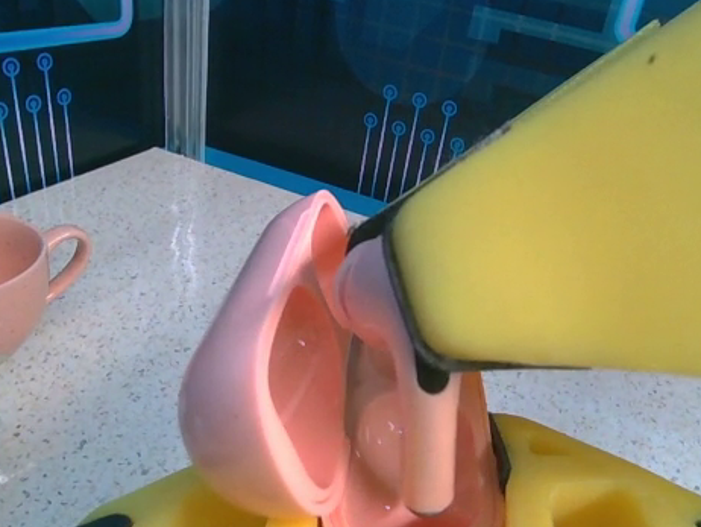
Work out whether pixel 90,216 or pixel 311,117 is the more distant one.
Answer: Pixel 311,117 sits farther back.
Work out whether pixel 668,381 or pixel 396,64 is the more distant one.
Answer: Pixel 396,64 sits farther back.
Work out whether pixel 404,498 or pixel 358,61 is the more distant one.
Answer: Pixel 358,61 sits farther back.
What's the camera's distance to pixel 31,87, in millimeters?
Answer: Depth: 599 mm.
